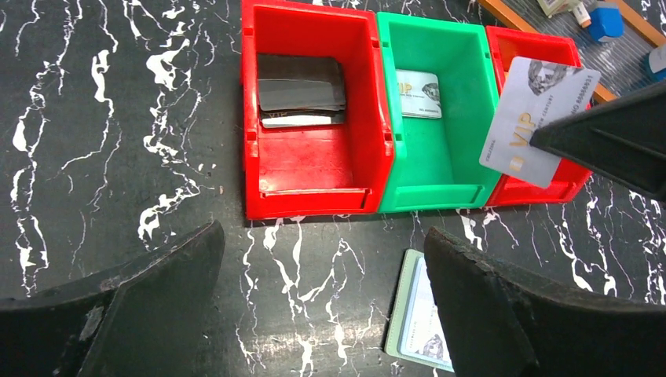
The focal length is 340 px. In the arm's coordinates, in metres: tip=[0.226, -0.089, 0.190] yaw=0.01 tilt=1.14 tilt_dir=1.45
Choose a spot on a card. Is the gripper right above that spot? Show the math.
Card: pixel (549, 88)
Where the gripper would land: (271, 254)
Gap right in the picture ≈ 0.163 m
Gap up in the picture ≈ 0.105 m
Picture right, in the arm's axes = (cos(yaw), sin(yaw)) = (cos(0.01), sin(0.01)) = (1.000, 0.010)
Picture up, in the arm's axes = (-sin(yaw), cos(yaw)) = (-0.010, 1.000)
Move = gap right · picture right + gap up · picture up = 0.163 · (1.000, 0.010) + 0.105 · (-0.010, 1.000) = (0.162, 0.107) m
New position = tip + move = (0.226, -0.089) + (0.162, 0.107) = (0.388, 0.018) m
Distance to move = √(0.162² + 0.107²) = 0.194 m
Lined up (within 0.02 m)? 0.194 ≥ 0.02, so no
